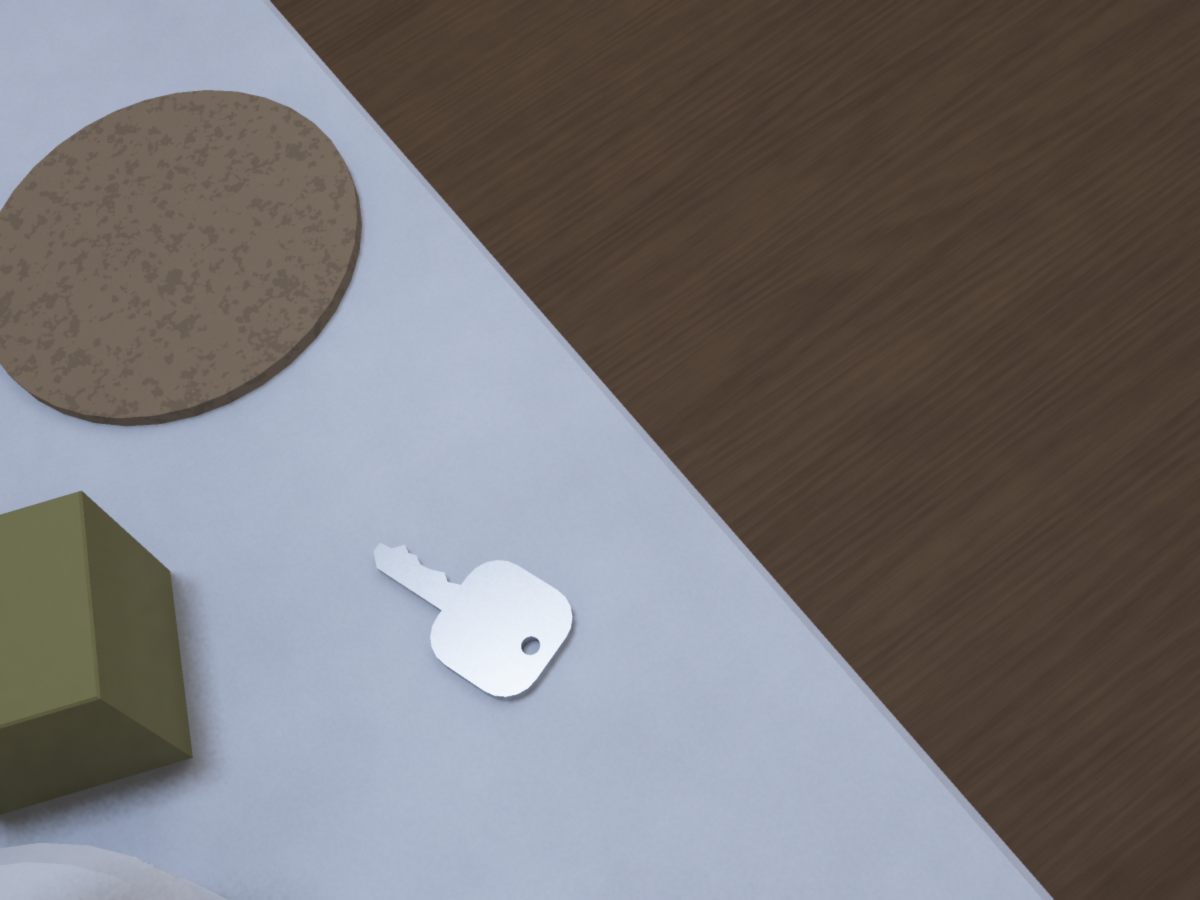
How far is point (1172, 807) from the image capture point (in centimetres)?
109.2

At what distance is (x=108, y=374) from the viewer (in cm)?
31.9

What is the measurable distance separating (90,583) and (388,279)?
0.106m

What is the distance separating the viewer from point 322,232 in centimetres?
32.9

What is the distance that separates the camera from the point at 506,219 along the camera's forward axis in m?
1.434

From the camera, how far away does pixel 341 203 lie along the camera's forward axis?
33.3 cm

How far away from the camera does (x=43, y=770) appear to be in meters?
0.264

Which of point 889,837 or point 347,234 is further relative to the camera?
point 347,234

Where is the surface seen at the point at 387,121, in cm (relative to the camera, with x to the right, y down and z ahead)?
(-23.2, -35.8, 151.5)

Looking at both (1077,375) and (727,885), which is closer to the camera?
(727,885)

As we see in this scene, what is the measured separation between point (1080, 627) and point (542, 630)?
38.82 inches

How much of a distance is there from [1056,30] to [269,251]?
131.1cm

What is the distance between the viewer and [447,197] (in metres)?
1.457

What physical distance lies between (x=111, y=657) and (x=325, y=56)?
55.93 inches

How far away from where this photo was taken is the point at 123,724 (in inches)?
10.03

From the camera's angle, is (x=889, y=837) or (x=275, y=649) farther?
(x=275, y=649)

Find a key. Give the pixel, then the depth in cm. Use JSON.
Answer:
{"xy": [488, 621], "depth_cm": 28.1}

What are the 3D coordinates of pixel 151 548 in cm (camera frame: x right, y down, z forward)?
(-9.7, 2.1, 30.2)
